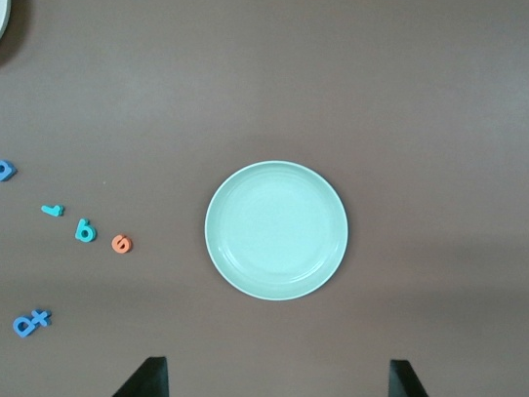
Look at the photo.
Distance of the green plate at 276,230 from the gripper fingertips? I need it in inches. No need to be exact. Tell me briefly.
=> The separation between the fingertips and the green plate at 276,230 measures 15 inches.
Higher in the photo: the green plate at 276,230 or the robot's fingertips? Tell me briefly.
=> In the photo, the green plate at 276,230 appears higher than the robot's fingertips.
